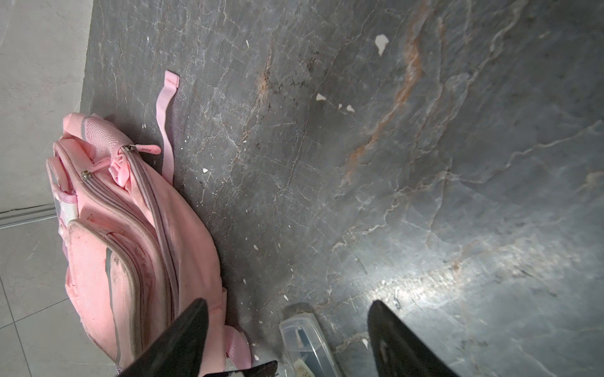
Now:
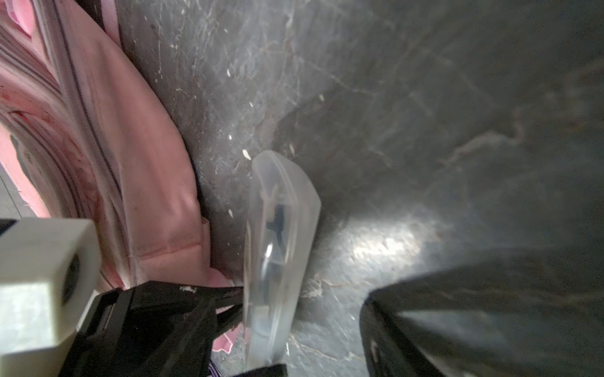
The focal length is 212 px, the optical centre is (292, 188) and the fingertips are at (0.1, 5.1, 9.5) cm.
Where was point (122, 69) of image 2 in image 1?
[179, 203]
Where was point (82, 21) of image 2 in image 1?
[158, 179]
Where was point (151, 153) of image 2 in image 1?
[195, 250]
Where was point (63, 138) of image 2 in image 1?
[135, 245]
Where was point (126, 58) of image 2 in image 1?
[179, 194]
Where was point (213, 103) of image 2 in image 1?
[237, 222]
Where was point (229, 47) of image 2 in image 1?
[248, 201]
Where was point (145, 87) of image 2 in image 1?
[191, 210]
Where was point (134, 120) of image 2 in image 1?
[187, 231]
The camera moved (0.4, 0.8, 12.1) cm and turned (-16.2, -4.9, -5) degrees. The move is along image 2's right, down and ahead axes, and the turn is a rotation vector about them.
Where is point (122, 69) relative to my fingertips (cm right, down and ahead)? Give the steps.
Match in image 1: (179, 203)
Lens distortion: small
Corrected for the turn = (179, 203) rotated by (16.2, 4.9, 5) degrees = (201, 134)
Shift in x = 201 - 122 = 79 px
Pixels from centre = 201 - 292 = -91 px
Depth = (focal length * move right - pixels from centre * move ahead) / shift = (212 * 0.4 - (-91) * 12.1) / 79 = (84.8 - (-1101.1)) / 79 = 1185.9 / 79 = 15.0 cm
Right of the camera ~ -12.0 cm
Down from the camera ~ -8.0 cm
Offset = (right, down, depth) - fingertips = (-12.0, -8.0, 15.0) - (0.1, 5.1, 9.5) = (-12.1, -13.1, 5.5) cm
If I closed now, would that point be between the fingertips? no
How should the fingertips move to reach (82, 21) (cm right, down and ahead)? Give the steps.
Match in image 1: (158, 179)
Lens distortion: small
Corrected for the turn = (158, 179) rotated by (16.2, 4.9, 5) degrees = (179, 107)
Shift in x = 179 - 82 = 97 px
Pixels from centre = 179 - 292 = -113 px
Depth = (focal length * move right - pixels from centre * move ahead) / shift = (212 * 0.4 - (-113) * 12.1) / 97 = (84.8 - (-1367.3)) / 97 = 1452.1 / 97 = 15.0 cm
Right of the camera ~ -14.9 cm
Down from the camera ~ -11.1 cm
Offset = (right, down, depth) - fingertips = (-14.9, -11.1, 15.0) - (0.1, 5.1, 9.5) = (-15.0, -16.2, 5.5) cm
If I closed now, would that point be between the fingertips? no
